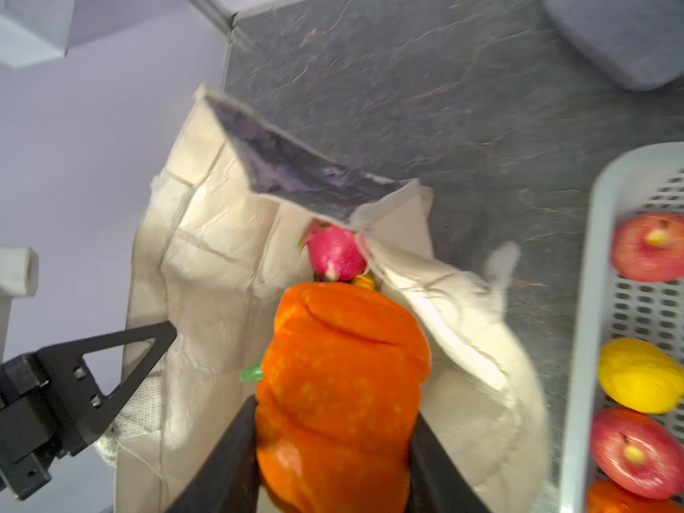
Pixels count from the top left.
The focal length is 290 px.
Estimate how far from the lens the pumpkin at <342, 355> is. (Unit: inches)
Roughly 3.3 in.

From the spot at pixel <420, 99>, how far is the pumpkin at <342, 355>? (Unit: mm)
Approximately 415 mm.

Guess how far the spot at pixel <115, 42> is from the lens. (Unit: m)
0.464 m or so.

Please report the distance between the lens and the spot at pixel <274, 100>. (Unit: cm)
52.8 cm from the camera.

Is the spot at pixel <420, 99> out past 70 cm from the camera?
no

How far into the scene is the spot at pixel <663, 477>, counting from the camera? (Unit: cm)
Somewhere near 24.7 cm.

